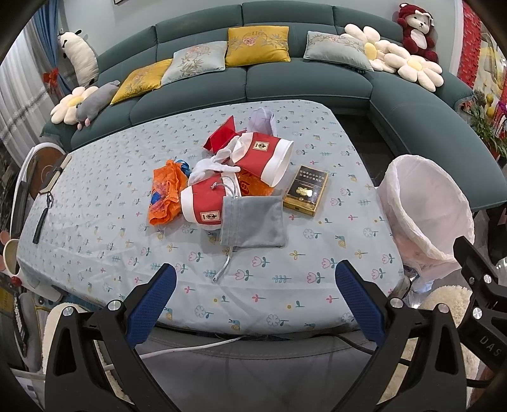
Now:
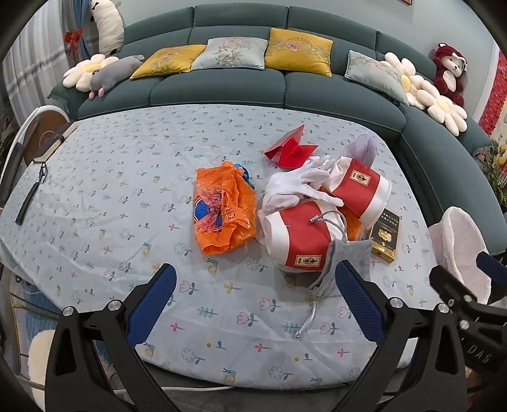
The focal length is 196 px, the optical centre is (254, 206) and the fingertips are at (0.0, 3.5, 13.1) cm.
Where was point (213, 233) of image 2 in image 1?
[161, 211]
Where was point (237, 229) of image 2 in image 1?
[170, 204]
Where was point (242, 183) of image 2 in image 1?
[181, 172]
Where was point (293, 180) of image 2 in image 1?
[209, 162]
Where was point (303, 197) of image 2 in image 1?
[213, 172]
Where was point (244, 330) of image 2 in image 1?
[178, 276]
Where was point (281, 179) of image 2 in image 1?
[202, 163]
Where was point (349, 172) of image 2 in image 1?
[252, 144]
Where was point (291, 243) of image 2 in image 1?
[194, 205]
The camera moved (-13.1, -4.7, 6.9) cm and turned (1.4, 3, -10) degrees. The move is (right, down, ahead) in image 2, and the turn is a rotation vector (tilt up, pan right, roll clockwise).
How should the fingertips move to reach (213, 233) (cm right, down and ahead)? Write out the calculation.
Same point in image 1: (161, 211)
Lens distortion: too large to triangulate
Depth by eye ~ 23.7 cm
Right of the camera ~ -5.1 cm
Down from the camera ~ 3.4 cm
Offset = (right, down, depth) - fingertips = (-5.1, 3.4, 23.7) - (0.0, 3.5, 13.1) = (-5.1, -0.1, 10.6) cm
Between the fingers? no
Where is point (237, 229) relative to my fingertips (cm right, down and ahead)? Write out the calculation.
Same point in image 1: (170, 204)
Lens distortion: too large to triangulate
Depth by eye ~ 22.9 cm
Right of the camera = (x - centre x) * depth / focal length = (237 - 254) * 22.9 / 196 = -2.0 cm
Down from the camera = (y - centre y) * depth / focal length = (229 - 206) * 22.9 / 196 = 2.7 cm
Offset = (right, down, depth) - fingertips = (-2.0, 2.7, 22.9) - (0.0, 3.5, 13.1) = (-2.0, -0.8, 9.8) cm
Between the fingers? no
